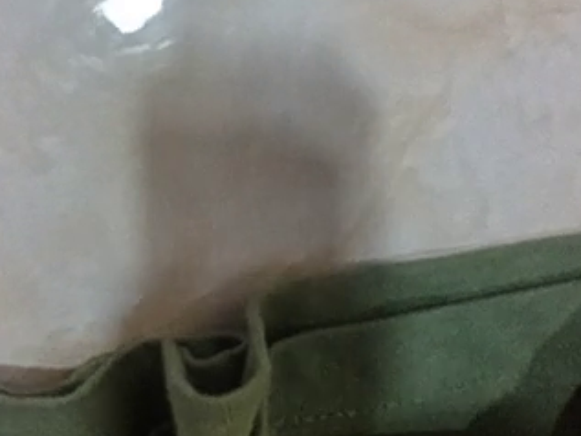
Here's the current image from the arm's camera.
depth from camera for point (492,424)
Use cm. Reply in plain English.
Point (492,424) has a depth from the camera of 10.7 cm.
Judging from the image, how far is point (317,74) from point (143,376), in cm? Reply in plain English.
The distance separating point (317,74) and point (143,376) is roughly 5.4 cm.
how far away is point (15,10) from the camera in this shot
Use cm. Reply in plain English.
The photo places point (15,10) at a depth of 8.4 cm.
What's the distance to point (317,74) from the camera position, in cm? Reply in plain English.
The distance from the camera to point (317,74) is 9.3 cm.
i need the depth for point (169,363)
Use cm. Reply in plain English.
Measured from the camera, point (169,363) is 9.3 cm away.
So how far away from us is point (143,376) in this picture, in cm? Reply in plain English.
Point (143,376) lies at roughly 9.5 cm from the camera.
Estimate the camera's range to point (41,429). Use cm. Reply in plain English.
The distance between the lens and point (41,429) is 9.4 cm.
